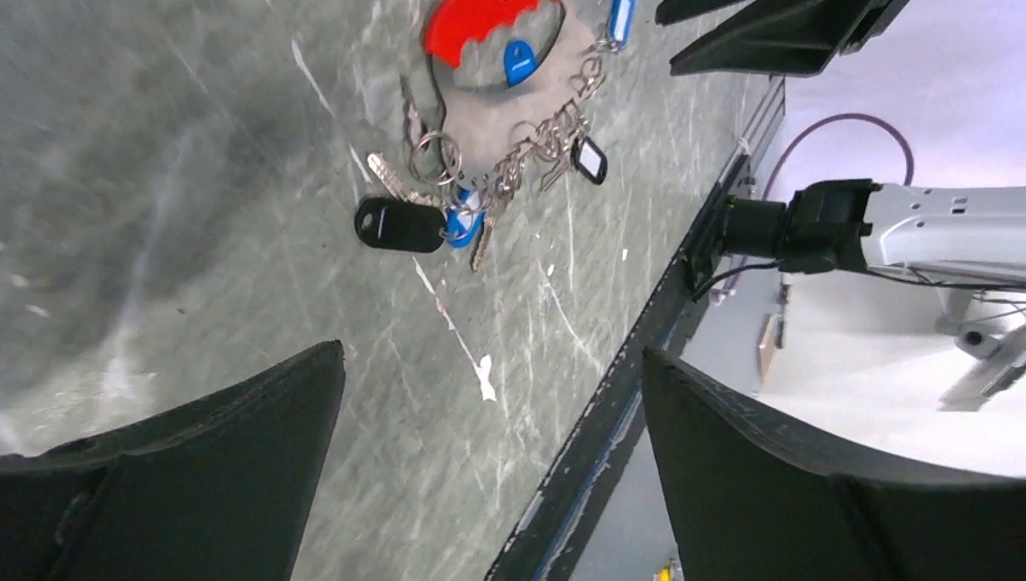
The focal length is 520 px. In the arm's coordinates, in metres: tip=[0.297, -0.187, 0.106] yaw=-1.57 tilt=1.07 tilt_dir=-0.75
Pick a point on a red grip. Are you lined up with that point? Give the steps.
Red grip: pixel (465, 27)
Spot straight below the gripper: (311, 307)
Offset right in the image ≈ 0.080 m
Offset up in the image ≈ 0.120 m
Image right, in the arm's axes = (cos(yaw), sin(yaw)) = (cos(-1.57), sin(-1.57)) = (0.001, -1.000)
Image up, in the arm's axes = (-sin(yaw), cos(yaw)) = (1.000, 0.001)
Move = offset right · image right + offset up · image up = 0.080 · (0.001, -1.000) + 0.120 · (1.000, 0.001) = (0.120, -0.080) m
Goal = tip + move = (0.297, -0.187) + (0.120, -0.080) = (0.417, -0.267) m
Distance to move = √(0.120² + (-0.080)²) = 0.144 m
Lined up (within 0.02 m)? 0.144 ≥ 0.02, so no
